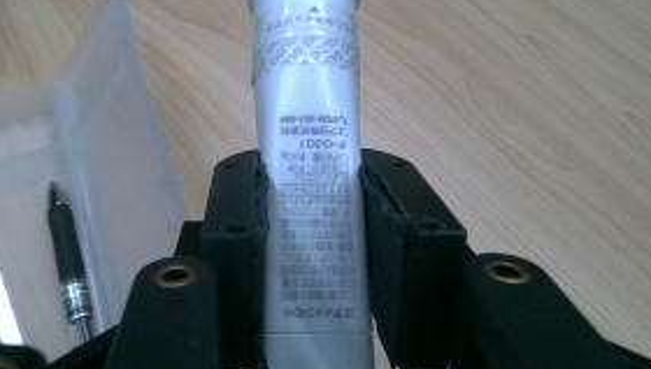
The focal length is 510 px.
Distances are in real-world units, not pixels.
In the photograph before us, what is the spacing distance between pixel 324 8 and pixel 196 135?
0.637 feet

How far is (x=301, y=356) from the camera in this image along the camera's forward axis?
0.258ft

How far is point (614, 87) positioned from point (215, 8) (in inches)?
9.93

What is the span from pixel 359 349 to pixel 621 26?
357 mm

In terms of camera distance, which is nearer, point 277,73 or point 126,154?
point 277,73

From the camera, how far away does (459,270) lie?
0.07 meters

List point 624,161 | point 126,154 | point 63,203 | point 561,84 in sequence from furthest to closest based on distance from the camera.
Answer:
point 561,84 > point 624,161 > point 126,154 > point 63,203

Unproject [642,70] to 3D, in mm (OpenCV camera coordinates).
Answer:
(196, -72, 334)

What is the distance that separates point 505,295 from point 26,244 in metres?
0.23

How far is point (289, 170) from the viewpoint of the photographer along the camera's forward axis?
0.08 m

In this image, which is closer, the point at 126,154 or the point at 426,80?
the point at 126,154

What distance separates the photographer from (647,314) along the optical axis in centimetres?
25.2

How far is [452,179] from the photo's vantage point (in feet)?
0.90

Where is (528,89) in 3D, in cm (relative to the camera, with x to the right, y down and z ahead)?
(12.0, -5.7, 31.4)

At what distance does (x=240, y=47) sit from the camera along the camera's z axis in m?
0.30

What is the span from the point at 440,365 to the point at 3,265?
220mm

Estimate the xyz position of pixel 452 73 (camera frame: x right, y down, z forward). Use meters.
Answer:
(0.076, -0.068, 0.314)

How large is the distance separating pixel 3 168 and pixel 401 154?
21.0cm

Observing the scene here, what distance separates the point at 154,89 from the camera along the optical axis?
281mm

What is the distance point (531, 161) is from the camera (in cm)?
28.8

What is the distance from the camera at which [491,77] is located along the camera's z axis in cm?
31.5

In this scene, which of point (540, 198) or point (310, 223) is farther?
point (540, 198)

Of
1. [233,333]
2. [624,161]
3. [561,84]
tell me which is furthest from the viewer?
[561,84]
